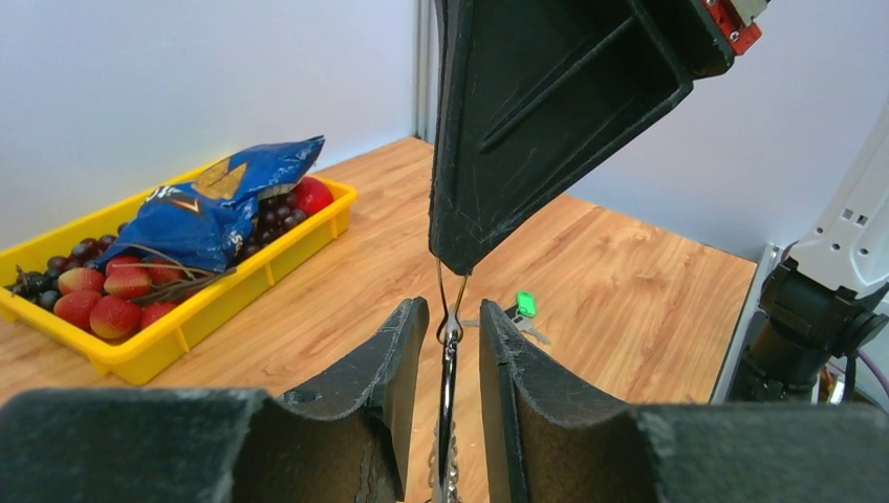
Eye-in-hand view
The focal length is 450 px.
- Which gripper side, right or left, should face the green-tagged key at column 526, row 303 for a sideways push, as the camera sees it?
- right
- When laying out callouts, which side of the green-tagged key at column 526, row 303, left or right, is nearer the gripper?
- left
